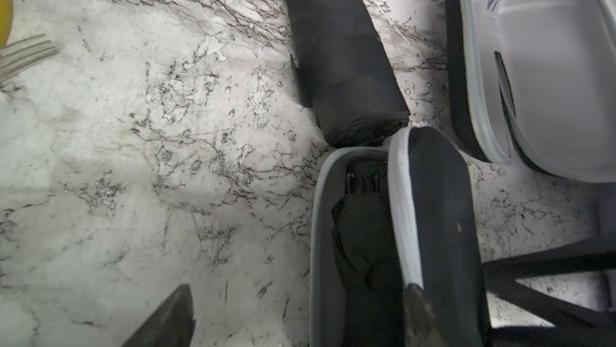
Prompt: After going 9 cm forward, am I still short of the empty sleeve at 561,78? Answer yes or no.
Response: Yes.

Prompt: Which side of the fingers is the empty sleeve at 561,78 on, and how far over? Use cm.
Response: It comes to 24.6 cm right.

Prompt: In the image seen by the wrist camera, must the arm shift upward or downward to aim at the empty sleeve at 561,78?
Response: Shift up.

